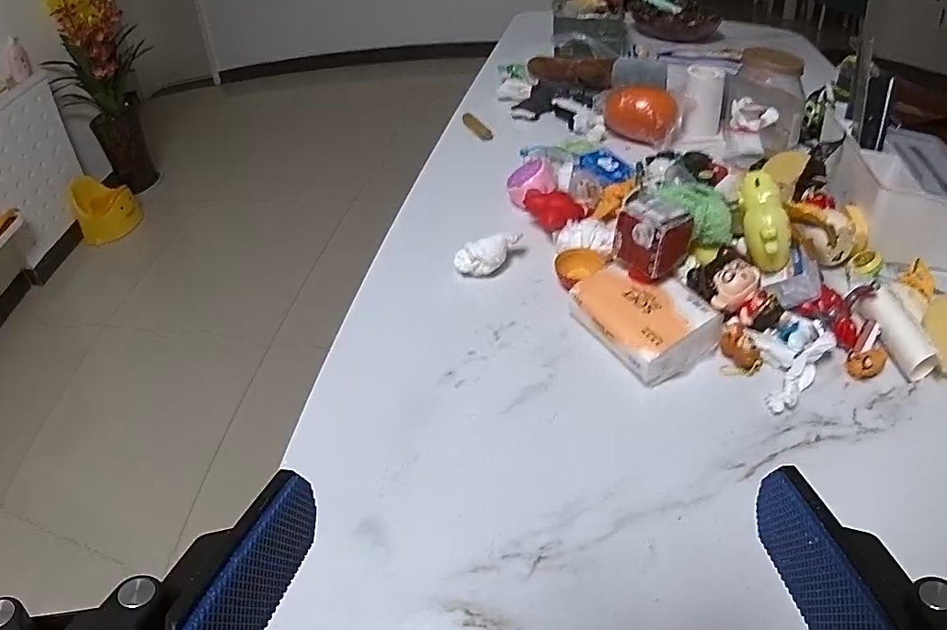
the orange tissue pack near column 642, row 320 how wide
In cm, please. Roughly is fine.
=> Best guess: 12 cm.
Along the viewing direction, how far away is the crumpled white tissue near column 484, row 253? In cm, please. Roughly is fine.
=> About 57 cm from the camera.
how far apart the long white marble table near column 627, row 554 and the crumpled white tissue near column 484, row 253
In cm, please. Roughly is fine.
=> I'd say 33 cm.
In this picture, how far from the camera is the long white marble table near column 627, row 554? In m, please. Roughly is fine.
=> Around 0.37 m.
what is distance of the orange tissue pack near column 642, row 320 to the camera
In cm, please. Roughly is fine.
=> Roughly 47 cm.
